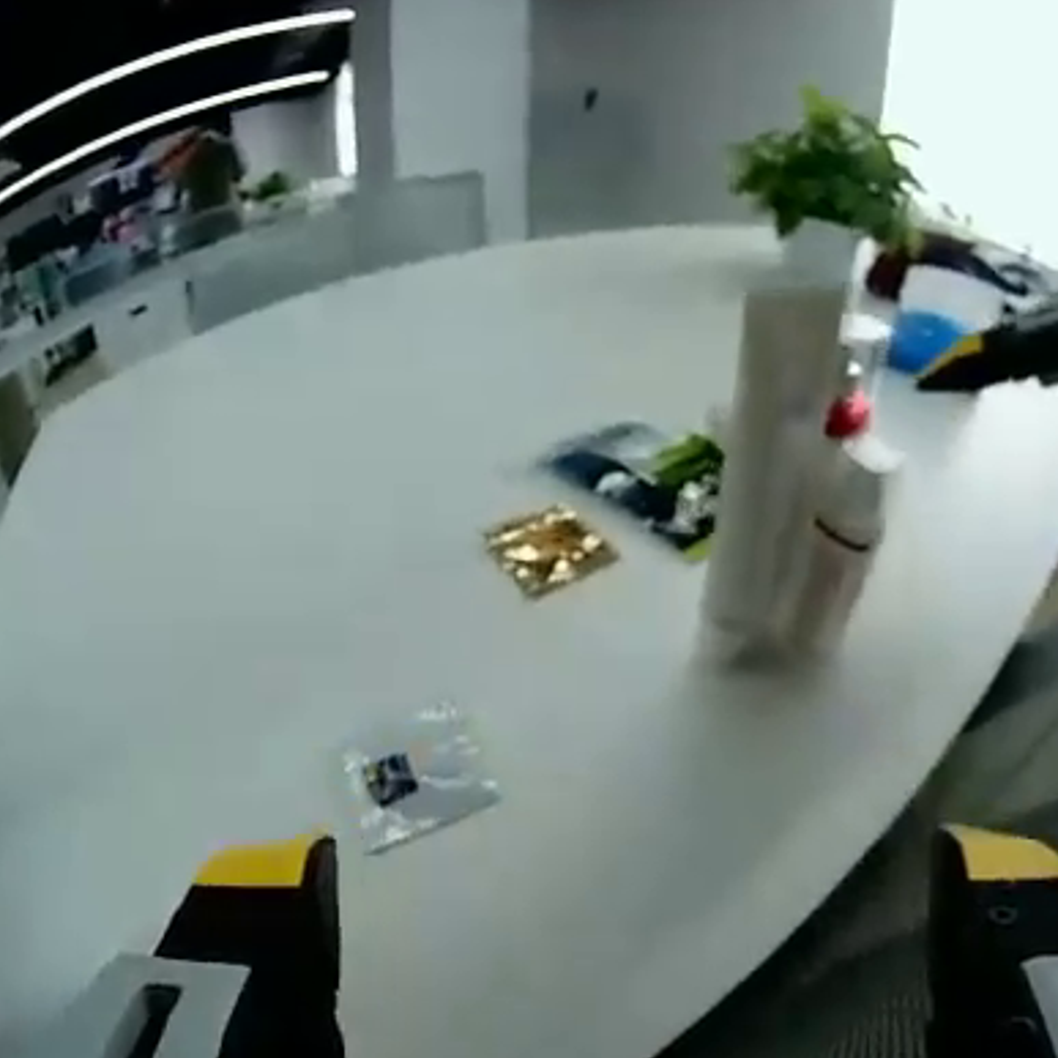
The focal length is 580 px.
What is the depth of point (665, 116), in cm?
211.9
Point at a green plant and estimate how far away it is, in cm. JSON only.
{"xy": [835, 168], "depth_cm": 73.8}
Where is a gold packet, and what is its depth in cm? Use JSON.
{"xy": [548, 548], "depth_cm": 35.2}
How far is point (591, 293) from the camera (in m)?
0.753
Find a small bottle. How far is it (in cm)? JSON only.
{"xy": [846, 529], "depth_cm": 23.5}
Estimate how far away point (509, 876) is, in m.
0.212
